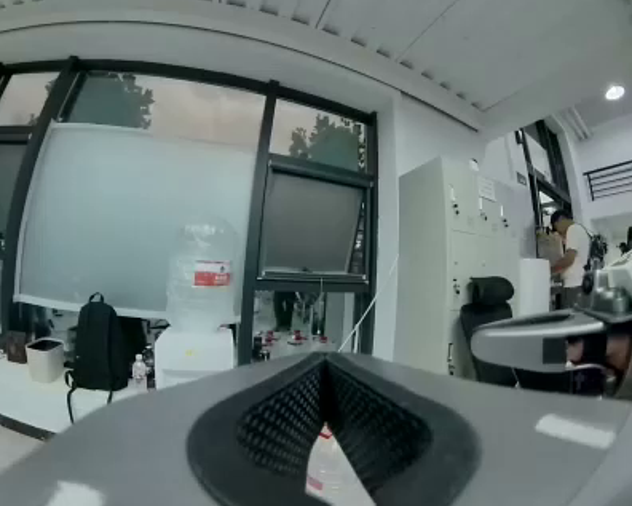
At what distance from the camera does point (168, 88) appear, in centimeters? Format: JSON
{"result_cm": 143.8}
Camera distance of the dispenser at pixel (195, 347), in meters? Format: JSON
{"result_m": 0.834}
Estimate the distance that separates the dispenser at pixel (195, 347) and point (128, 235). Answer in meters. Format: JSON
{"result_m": 1.002}
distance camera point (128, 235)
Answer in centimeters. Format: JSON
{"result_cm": 132.9}
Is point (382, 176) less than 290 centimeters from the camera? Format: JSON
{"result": true}
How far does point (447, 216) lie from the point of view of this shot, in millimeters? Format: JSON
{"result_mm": 1235}
